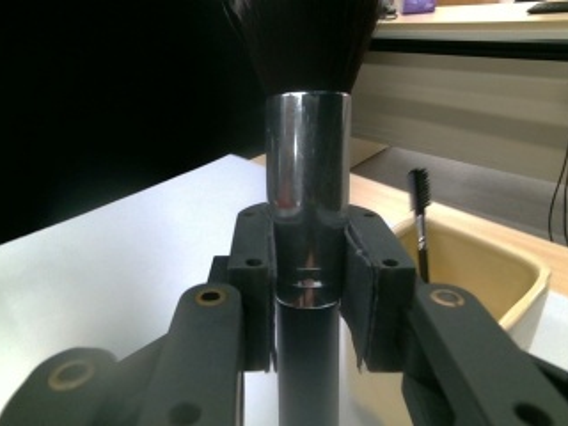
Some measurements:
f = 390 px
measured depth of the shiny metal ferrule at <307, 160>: 8 centimetres.
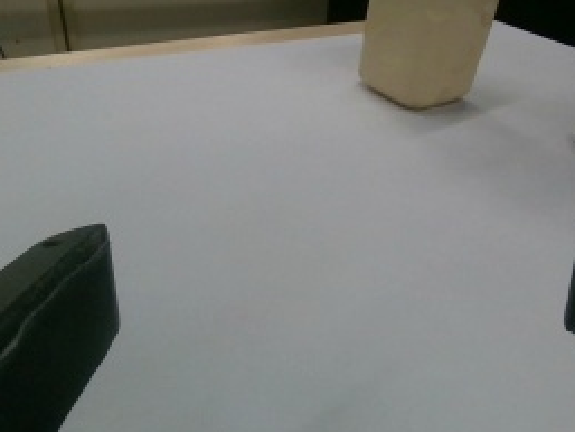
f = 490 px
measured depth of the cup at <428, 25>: 36 centimetres.
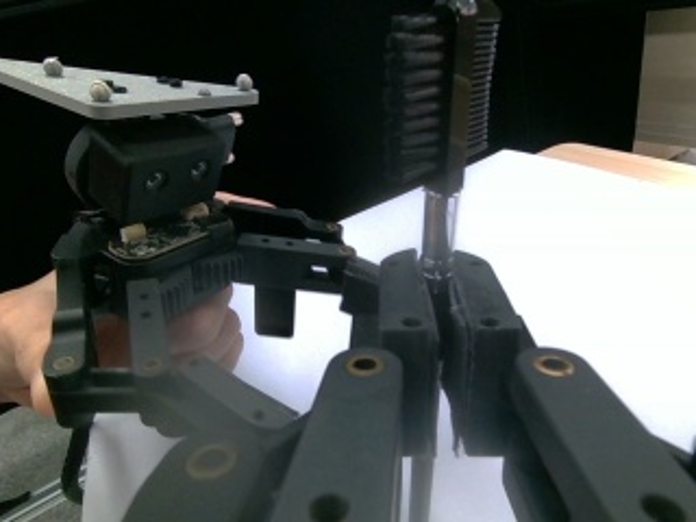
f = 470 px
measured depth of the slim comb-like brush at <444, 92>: 8 centimetres.
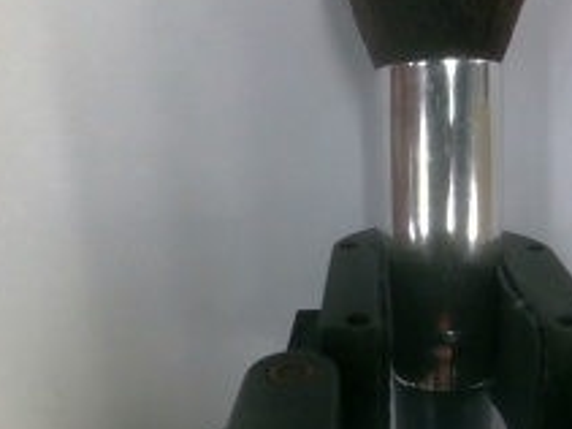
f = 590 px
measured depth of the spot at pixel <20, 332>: 12 centimetres.
